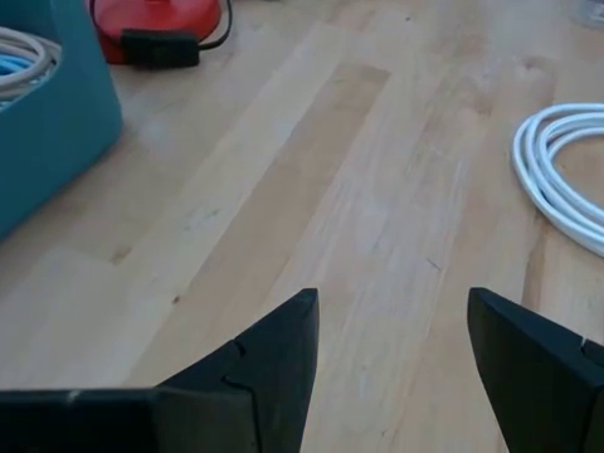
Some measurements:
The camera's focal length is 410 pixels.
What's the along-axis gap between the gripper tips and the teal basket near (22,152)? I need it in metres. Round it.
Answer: 0.14
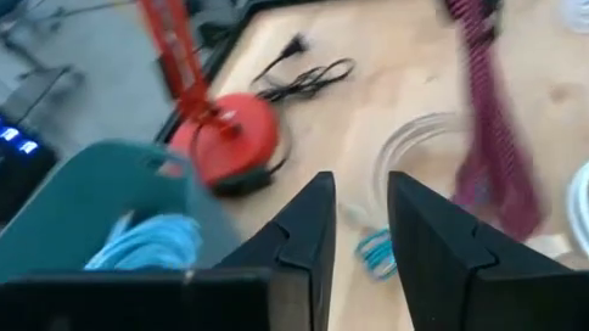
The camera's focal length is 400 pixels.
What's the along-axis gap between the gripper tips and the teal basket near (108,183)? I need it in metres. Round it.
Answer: 0.28
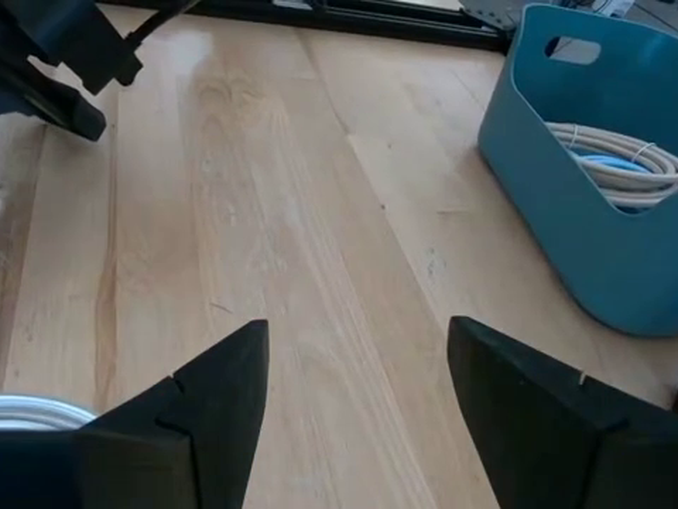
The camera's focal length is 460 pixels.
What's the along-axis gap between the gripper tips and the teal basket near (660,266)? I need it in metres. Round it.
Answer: 0.15
